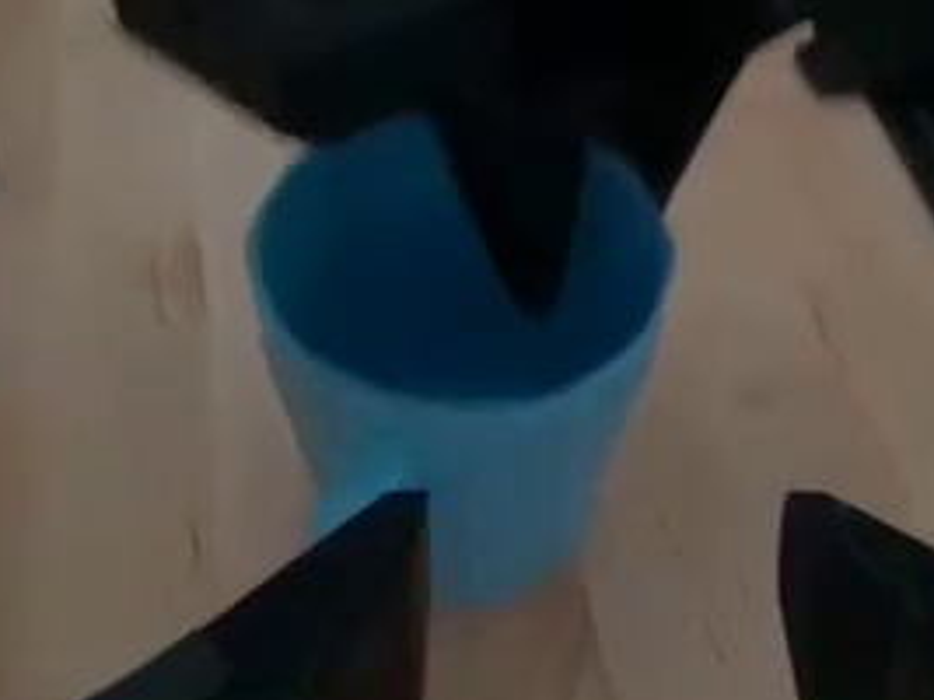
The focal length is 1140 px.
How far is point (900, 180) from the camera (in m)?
0.40
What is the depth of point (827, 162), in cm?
40.0
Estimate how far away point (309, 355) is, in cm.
20.7
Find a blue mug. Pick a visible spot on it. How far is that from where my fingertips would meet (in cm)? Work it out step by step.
Where the fingertips would meet: pixel (627, 557), depth ≈ 11.0 cm
Blue mug: pixel (425, 432), depth ≈ 20.7 cm
Ahead = object depth − fingertip depth = 20.7 − 11.0 = 9.7 cm
Right of the fingertips ≈ -2.8 cm
Down from the fingertips ≈ -0.6 cm
Straight-line distance = √(ahead² + right² + down²) = √(9.7² + (-2.8)² + (-0.6)²) = 10.1 cm
